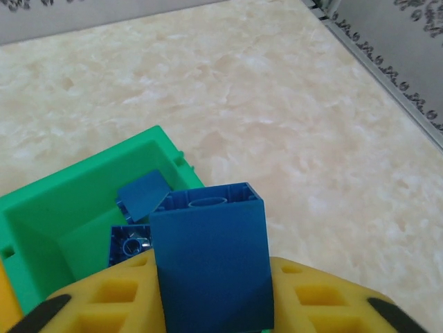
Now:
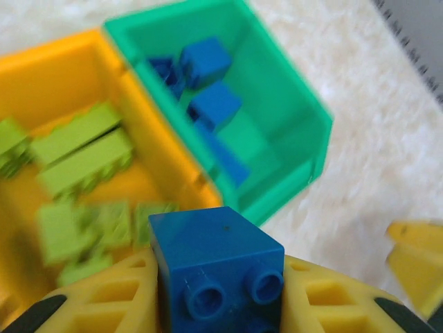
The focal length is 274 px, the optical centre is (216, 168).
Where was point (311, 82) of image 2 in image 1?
[294, 194]
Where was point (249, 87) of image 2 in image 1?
hidden
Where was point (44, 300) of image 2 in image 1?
on the gripper
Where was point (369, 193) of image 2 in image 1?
out of view
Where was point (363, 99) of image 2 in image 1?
[370, 207]
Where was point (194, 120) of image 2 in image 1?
hidden
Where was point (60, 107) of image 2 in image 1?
out of view
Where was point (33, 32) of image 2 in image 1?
out of view
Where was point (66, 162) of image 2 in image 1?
out of view
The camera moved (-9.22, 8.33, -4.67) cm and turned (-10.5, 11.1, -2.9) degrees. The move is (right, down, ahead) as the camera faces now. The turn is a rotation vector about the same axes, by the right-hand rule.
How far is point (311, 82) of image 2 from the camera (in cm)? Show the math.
In image 1: (294, 194)
Lens distortion: small
With the camera's turn undone = (294, 194) rotated by (10.5, -11.1, 2.9) degrees = (239, 146)
Disparity in x = 239 - 311 = -72 px
Pixels from centre = 239 - 216 = 23 px
Depth = (focal length * move right - pixels from centre * move ahead) / disparity = (274 * (-9.22) - 23 * (-4.67)) / (-72) = (-2526.28 - (-107.41)) / (-72) = -2418.87 / (-72) = 33.6 cm
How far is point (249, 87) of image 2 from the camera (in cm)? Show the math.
In image 1: hidden, so can't triangulate
Estimated depth: about 26.2 cm
